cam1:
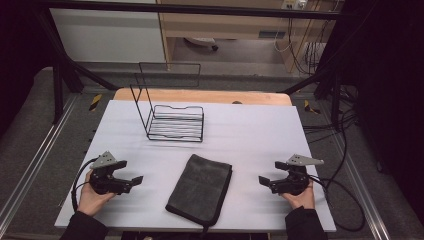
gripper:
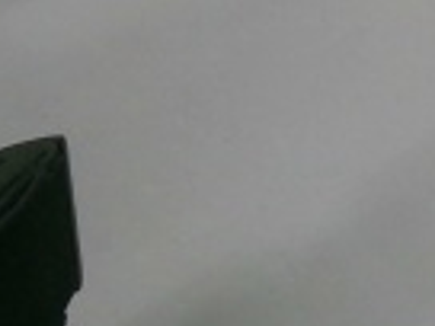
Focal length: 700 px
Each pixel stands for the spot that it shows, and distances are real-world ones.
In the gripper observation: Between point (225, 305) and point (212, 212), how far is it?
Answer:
21 mm.
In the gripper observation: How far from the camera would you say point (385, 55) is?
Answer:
174 mm.
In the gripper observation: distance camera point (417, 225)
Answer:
148 mm.
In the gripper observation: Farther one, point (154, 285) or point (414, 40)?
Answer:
Point (414, 40).
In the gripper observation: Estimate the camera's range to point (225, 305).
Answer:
139 mm.
